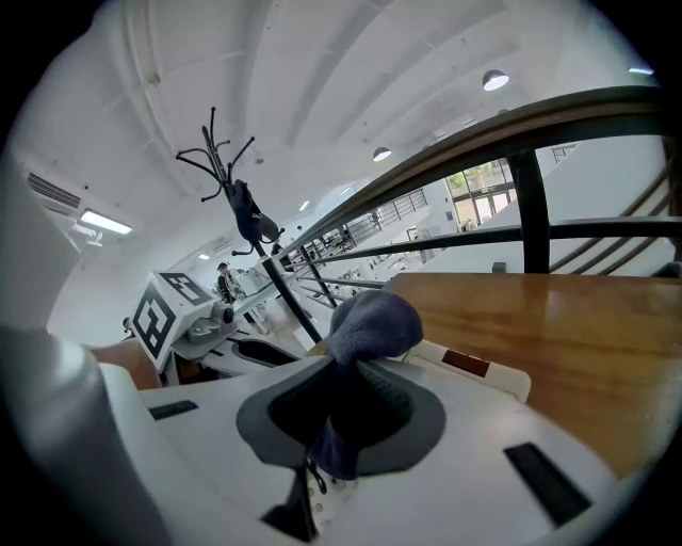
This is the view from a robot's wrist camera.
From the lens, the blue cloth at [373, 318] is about 106 millimetres away.
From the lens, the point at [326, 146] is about 4281 millimetres away.
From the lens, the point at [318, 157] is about 4415 millimetres away.
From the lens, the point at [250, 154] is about 3302 millimetres away.
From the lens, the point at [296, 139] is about 3641 millimetres away.
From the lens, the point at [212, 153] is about 577 millimetres away.
